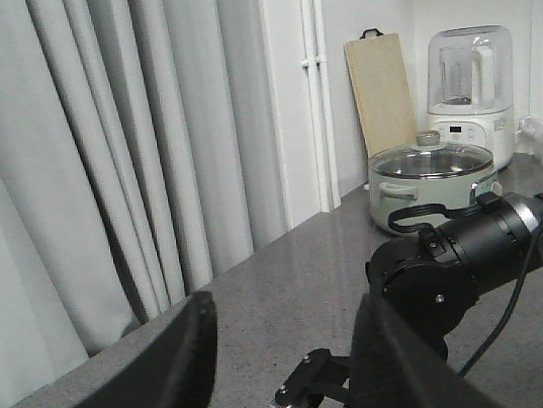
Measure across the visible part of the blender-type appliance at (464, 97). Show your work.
Actual span ≈ 21.3 cm
Edges: (428, 97), (512, 97)
Span in the image = 512 − 428 = 84 px
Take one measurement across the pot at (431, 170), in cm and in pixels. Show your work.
Actual span ≈ 24.3 cm
Edges: (370, 195), (490, 153)
Span in the image = √((490 − 370)² + (195 − 153)²) = 127 px
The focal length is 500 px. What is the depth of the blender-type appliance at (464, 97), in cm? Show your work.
Depth = focal length × actual span ÷ span in the image = 500 × 21.3 ÷ 84 = 126.8 cm
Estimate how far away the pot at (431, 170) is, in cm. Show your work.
Depth = focal length × actual span ÷ span in the image = 500 × 24.3 ÷ 127 = 95.7 cm
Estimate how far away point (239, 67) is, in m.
0.948
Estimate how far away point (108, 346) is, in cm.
79.2
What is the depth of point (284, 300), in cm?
81.3
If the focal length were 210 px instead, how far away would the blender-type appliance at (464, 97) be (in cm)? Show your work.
Depth = focal length × actual span ÷ span in the image = 210 × 21.3 ÷ 84 = 53.2 cm
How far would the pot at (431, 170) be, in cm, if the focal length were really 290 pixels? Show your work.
Depth = focal length × actual span ÷ span in the image = 290 × 24.3 ÷ 127 = 55.5 cm
